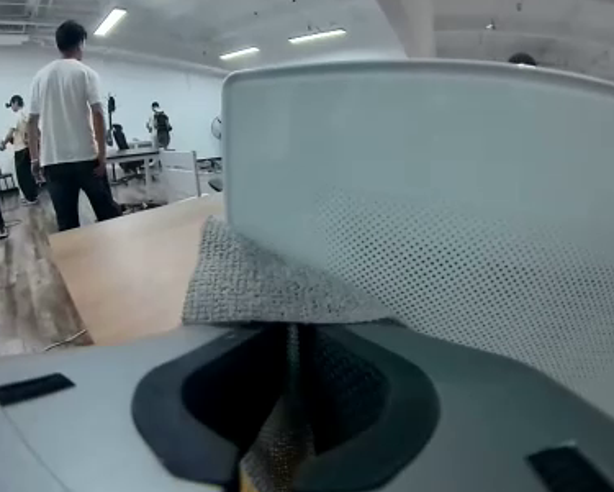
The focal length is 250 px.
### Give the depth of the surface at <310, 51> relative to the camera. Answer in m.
approx. 4.361 m

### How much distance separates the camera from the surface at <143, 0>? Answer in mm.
approx. 2541 mm

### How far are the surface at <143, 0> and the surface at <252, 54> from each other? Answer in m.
approx. 2.758 m

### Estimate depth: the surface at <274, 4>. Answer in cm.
approx. 324.3 cm

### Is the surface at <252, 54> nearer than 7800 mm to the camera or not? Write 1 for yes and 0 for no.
1

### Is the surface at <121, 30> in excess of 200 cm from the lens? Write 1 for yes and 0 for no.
1

